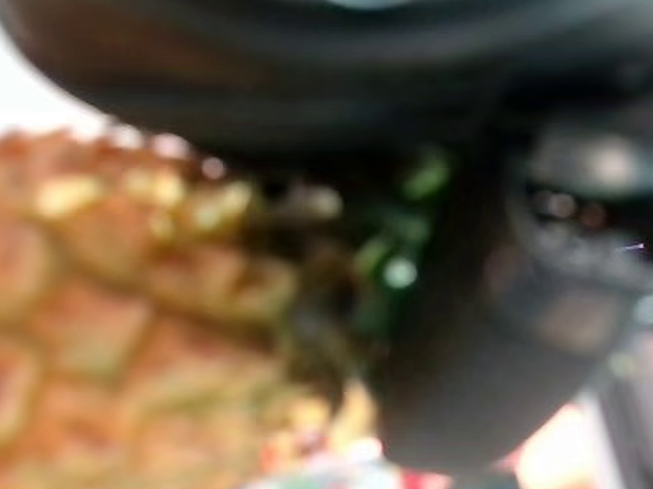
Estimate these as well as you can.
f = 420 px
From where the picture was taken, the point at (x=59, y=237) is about 2.6 inches away.
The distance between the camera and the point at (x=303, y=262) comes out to 3.0 inches.
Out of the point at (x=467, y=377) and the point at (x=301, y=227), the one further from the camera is the point at (x=301, y=227).
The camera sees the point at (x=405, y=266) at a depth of 3.3 inches.
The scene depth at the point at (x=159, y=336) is 2.6 inches.
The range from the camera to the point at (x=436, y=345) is 2.4 inches.
